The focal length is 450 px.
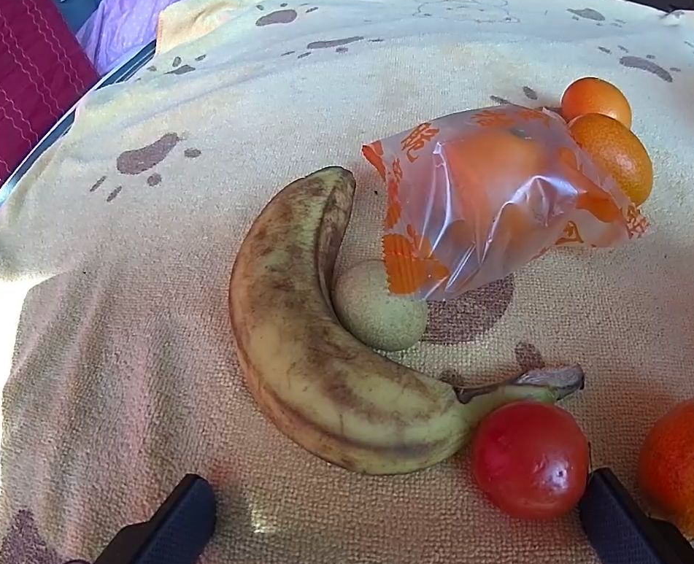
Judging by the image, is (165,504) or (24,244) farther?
(24,244)

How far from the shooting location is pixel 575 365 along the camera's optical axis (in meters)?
0.119

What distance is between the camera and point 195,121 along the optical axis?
0.255 m

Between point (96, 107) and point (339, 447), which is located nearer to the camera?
point (339, 447)

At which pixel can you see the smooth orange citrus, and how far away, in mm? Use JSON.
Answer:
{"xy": [613, 156], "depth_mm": 149}

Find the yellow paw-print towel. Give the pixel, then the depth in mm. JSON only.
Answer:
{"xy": [109, 320], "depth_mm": 159}

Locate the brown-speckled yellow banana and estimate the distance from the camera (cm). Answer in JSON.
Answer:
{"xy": [314, 335], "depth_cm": 11.4}

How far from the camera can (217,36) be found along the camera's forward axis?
1.273 feet

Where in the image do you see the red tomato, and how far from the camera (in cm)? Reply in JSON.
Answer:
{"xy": [530, 460], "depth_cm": 8.8}

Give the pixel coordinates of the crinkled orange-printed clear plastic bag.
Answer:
(503, 203)

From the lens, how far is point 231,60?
327mm

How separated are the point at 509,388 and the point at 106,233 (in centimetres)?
18.9

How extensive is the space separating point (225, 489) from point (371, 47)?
0.922ft

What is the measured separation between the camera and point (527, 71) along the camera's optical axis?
0.843ft

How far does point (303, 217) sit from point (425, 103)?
0.426 feet

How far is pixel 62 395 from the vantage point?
5.38 inches

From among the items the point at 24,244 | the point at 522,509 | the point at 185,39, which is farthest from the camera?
the point at 185,39

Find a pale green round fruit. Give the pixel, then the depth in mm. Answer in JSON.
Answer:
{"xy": [381, 307], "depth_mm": 123}

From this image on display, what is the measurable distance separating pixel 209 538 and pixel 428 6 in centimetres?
45.7

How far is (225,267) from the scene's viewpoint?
169 millimetres

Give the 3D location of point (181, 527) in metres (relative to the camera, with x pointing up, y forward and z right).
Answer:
(-0.054, 0.087, -0.040)

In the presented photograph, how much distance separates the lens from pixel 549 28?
331 millimetres

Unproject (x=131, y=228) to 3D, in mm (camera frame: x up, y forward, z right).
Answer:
(28, 195, -101)
